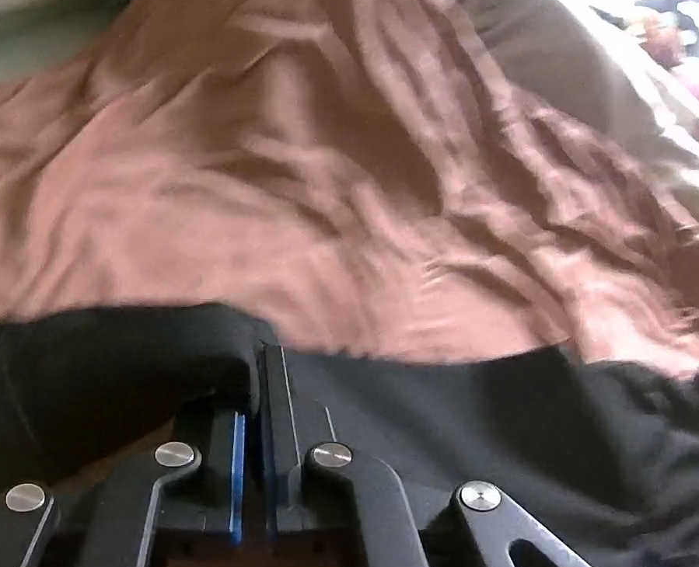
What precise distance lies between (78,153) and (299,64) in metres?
0.23

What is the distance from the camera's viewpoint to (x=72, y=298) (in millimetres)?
241

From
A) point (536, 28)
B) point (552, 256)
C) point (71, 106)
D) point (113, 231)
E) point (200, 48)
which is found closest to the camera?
point (113, 231)

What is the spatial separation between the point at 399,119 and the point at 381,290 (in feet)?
0.63

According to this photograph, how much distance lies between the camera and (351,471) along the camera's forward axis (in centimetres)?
7.7

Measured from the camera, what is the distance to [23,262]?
23.6 centimetres

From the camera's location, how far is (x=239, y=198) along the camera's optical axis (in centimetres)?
35.9

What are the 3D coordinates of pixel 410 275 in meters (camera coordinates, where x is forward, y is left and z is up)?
(0.393, -0.050, 0.006)

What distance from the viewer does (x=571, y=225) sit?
54.7 cm

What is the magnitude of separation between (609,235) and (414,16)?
1.253 feet

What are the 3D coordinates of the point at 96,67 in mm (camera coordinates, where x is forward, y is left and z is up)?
(377, 236, 206)

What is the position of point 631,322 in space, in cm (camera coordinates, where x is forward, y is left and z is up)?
(51.3, -34.9, -5.5)

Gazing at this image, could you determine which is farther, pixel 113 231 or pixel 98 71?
pixel 98 71

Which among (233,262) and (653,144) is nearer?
(233,262)

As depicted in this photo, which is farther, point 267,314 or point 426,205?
point 426,205

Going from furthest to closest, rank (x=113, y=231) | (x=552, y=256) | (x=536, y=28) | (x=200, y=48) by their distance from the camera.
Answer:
(x=536, y=28)
(x=552, y=256)
(x=200, y=48)
(x=113, y=231)

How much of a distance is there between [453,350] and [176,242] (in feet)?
0.71

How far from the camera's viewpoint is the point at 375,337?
1.092 feet

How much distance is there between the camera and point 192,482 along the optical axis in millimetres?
75

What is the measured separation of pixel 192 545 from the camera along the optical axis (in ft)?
0.22

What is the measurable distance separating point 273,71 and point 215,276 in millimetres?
220

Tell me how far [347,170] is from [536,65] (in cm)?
52.4

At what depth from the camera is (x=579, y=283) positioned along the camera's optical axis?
503mm
